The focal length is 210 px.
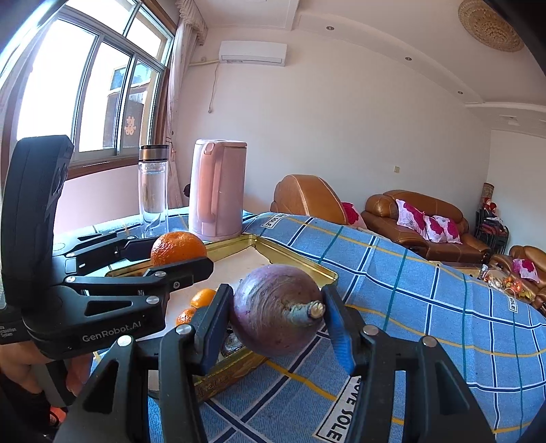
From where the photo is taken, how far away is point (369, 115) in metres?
2.176

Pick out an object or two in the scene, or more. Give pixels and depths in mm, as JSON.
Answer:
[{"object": "blue checked cloth", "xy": [427, 290], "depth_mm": 295}, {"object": "purple root vegetable", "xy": [278, 310], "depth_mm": 89}]

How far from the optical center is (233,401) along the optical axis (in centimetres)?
14.5

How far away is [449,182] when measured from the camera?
2.466 m

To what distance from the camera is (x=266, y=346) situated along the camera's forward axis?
8.8 centimetres

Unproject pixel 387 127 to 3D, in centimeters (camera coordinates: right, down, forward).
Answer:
(148.3, -142.5, 222.5)

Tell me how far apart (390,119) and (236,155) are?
2.760 metres

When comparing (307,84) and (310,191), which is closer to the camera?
(310,191)

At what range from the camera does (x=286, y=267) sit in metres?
0.108

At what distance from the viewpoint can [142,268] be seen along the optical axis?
25.3 centimetres

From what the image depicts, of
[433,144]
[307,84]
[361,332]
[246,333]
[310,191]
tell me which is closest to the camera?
[361,332]

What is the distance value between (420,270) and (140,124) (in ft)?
8.101

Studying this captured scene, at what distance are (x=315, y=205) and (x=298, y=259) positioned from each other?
3.260 ft

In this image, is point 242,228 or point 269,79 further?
point 269,79

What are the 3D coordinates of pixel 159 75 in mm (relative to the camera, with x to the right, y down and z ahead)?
(-1214, -1671, 1455)

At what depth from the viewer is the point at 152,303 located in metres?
0.086

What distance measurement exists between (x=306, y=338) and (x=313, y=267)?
0.244 meters

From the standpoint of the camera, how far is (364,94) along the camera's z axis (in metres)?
2.064
